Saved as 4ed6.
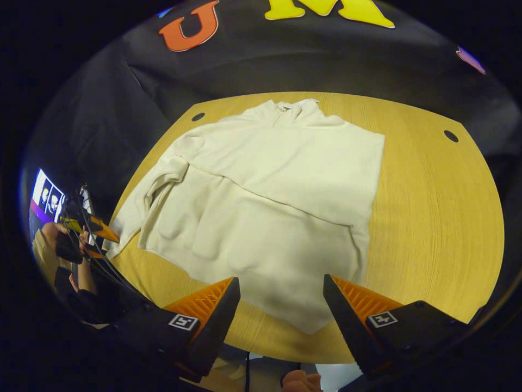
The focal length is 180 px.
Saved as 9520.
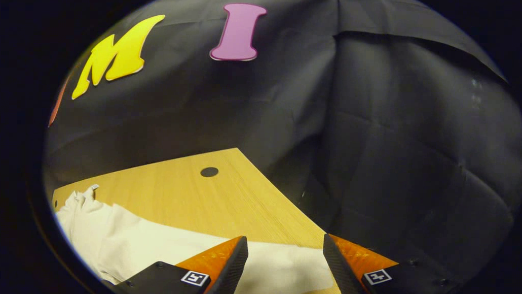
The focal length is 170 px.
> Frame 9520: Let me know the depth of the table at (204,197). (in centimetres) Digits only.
31.5
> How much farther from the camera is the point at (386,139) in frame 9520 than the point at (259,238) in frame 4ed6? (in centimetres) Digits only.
14.3
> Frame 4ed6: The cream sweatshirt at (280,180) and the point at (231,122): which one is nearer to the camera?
cream sweatshirt at (280,180)
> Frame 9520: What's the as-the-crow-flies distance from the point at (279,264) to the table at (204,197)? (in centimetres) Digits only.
21.8
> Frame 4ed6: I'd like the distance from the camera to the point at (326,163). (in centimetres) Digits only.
29.6
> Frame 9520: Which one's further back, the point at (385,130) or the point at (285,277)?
point at (385,130)
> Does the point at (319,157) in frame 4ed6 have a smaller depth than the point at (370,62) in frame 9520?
Yep
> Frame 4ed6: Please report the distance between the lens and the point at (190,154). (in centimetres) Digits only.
41.1
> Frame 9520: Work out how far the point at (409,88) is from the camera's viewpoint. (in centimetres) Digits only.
31.2
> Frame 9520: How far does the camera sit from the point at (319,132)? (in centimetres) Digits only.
67.1
